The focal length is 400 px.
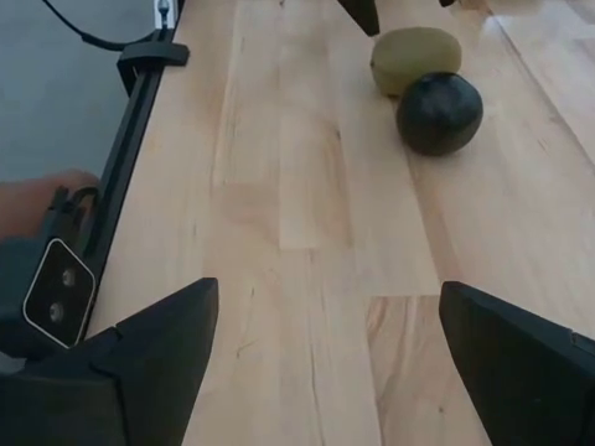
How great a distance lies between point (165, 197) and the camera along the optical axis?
27.1cm

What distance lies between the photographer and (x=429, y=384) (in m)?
0.20

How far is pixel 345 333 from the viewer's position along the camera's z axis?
21.3cm

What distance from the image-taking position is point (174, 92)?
13.45 inches

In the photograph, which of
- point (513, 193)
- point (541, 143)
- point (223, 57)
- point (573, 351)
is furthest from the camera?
point (223, 57)

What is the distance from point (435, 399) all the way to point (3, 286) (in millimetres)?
201

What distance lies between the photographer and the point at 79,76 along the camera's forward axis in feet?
5.67

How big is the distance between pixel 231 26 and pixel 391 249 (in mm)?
300

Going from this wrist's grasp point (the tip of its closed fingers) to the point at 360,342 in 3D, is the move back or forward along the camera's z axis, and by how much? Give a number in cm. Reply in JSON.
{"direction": "forward", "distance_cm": 10.1}

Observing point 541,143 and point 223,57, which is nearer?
point 541,143

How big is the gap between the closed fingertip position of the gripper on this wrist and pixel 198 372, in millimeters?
41

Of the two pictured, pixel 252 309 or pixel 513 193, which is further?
pixel 513 193

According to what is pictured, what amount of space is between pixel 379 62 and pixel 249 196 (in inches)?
5.96

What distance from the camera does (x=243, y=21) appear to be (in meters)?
0.42

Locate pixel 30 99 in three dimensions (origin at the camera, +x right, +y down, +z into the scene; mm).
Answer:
(-1085, -501, 1630)

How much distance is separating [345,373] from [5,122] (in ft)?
5.99

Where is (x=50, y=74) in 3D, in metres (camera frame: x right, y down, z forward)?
(-1.067, -0.639, 1.734)

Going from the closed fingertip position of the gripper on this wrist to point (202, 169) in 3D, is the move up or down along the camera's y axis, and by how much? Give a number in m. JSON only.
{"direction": "up", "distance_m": 0.058}

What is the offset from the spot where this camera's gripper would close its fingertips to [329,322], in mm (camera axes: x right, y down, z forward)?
(6, 34, 108)

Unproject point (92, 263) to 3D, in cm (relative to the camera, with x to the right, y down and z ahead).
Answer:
(-12.0, 2.4, 23.5)

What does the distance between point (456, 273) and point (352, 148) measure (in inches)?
4.71

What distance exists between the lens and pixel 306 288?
0.23 m

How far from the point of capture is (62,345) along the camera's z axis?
0.613ft

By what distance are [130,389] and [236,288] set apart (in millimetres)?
167

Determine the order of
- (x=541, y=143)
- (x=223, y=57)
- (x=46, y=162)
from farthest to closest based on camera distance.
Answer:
(x=46, y=162) → (x=223, y=57) → (x=541, y=143)

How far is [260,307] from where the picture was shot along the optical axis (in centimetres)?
22.2

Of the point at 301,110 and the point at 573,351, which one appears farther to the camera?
the point at 301,110
